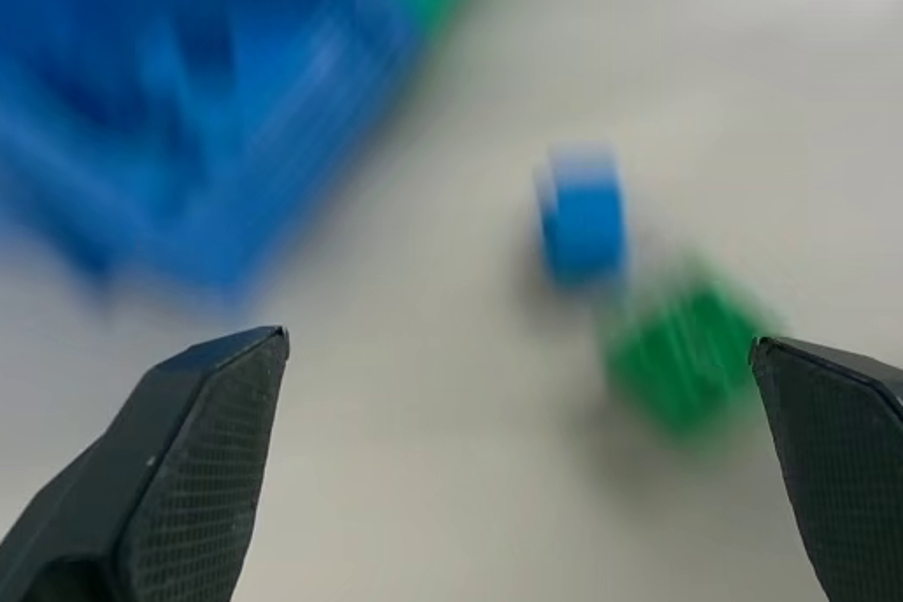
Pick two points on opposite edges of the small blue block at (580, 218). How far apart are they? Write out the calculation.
True size ≈ 2.2 cm
Endpoints: (543, 222), (623, 215)
Size in pixels = √((623 − 543)² + (222 − 215)²) = 80 px
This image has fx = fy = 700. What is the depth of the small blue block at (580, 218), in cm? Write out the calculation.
Depth = focal length × true size / size in pixels = 700 × 2.2 / 80 = 19.3 cm
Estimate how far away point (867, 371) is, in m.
0.077
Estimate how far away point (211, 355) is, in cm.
8.1
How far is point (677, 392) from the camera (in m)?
0.159
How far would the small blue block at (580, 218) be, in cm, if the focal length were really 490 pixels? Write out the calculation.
Depth = focal length × true size / size in pixels = 490 × 2.2 / 80 = 13.5 cm
